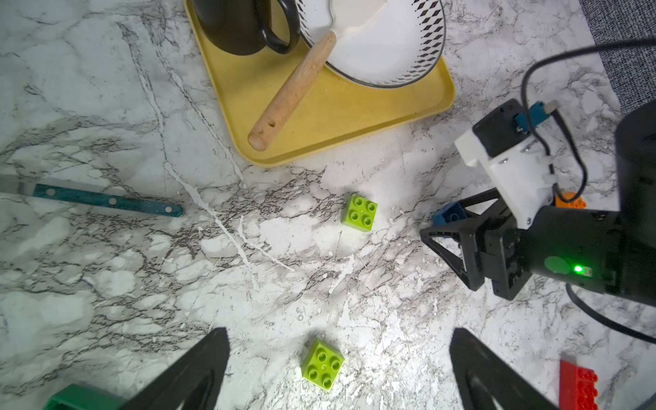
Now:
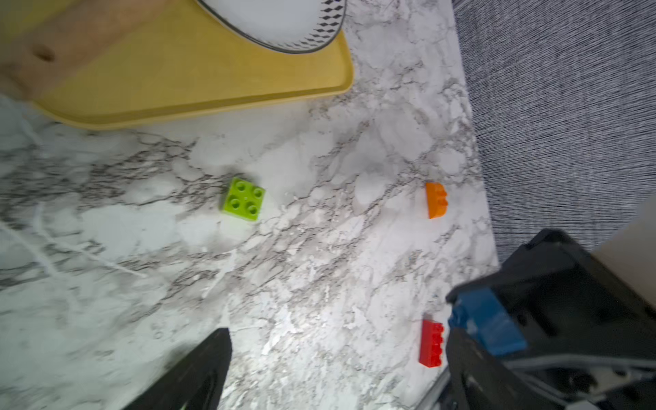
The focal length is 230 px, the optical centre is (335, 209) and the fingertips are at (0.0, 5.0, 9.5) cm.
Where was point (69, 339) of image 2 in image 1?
[252, 309]
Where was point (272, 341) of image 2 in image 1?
[384, 343]
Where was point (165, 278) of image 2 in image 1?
[305, 274]
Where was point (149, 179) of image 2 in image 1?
[296, 199]
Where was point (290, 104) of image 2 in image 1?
[395, 129]
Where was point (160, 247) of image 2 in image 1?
[302, 249]
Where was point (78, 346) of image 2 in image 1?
[256, 315]
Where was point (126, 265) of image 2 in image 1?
[282, 261]
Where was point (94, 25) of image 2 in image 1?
[288, 101]
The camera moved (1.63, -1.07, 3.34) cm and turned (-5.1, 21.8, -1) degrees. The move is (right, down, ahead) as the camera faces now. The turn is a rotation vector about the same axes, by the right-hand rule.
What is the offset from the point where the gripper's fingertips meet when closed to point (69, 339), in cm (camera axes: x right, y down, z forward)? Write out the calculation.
In image 1: (252, 309)
Lens distortion: small
Without the rotation = (252, 309) rotated by (5.1, -21.8, 1) degrees = (135, 304)
Disparity in x = 135 − 69 = 66 px
Pixels from centre = 135 − 335 = -200 px
Depth = (focal length × move right − pixels from centre × move ahead) ÷ disparity = (230 × 1.63 − (-200) × 3.34) ÷ 66 = (374.9 − (-668)) ÷ 66 = 1042.9 ÷ 66 = 15.8 cm
Right of the camera ≈ -18.4 cm
Down from the camera ≈ 8.3 cm
Offset = (right, down, depth) − fingertips = (-18.4, 8.3, 15.8) − (0.0, 5.0, 9.5) = (-18.4, 3.3, 6.3) cm
Between the fingers? no
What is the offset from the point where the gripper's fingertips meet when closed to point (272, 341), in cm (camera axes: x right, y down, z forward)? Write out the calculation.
In image 1: (384, 343)
Lens distortion: small
Without the rotation = (384, 343) rotated by (5.1, -21.8, 1) degrees = (293, 316)
Disparity in y = 316 − 341 = -25 px
Pixels from centre = 316 − 209 = 107 px
Depth = (focal length × move down − pixels from centre × move ahead) ÷ disparity = (230 × (-1.07) − 107 × 3.34) ÷ (-25) = (-246.1 − 357.38) ÷ (-25) = -603.48 ÷ (-25) = 24.1 cm
Right of the camera ≈ -6.6 cm
Down from the camera ≈ 13.0 cm
Offset = (right, down, depth) − fingertips = (-6.6, 13.0, 24.1) − (0.0, 5.0, 9.5) = (-6.6, 8.0, 14.6) cm
Between the fingers? no
